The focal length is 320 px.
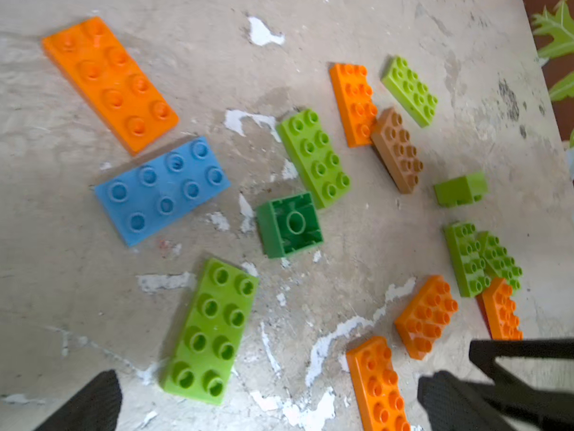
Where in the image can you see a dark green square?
(289, 225)

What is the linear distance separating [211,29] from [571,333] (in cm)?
52.7

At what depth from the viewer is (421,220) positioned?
0.968 ft

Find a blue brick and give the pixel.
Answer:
(163, 190)

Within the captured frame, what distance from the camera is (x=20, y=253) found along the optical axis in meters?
0.14

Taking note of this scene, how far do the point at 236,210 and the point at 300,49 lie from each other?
0.14m

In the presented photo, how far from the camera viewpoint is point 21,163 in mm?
142

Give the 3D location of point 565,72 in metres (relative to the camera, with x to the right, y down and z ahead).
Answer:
(0.487, -0.236, 0.575)

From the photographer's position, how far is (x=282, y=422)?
19.1 cm

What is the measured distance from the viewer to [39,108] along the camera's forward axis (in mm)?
149

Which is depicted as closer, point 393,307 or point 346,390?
point 346,390

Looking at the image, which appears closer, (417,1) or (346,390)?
(346,390)

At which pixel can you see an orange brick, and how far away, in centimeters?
[378, 396], 21.8 centimeters

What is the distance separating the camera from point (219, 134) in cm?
19.9

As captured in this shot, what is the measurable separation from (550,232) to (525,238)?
74 millimetres

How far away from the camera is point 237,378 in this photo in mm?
181

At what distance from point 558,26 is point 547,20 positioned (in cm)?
2.3

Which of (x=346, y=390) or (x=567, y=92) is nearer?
(x=346, y=390)

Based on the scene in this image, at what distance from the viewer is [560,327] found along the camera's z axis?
408 millimetres

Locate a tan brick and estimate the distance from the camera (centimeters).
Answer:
(398, 150), 25.6 centimeters

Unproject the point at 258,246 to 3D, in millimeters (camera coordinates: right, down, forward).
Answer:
(-18, 18, 202)

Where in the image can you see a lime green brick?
(210, 331)
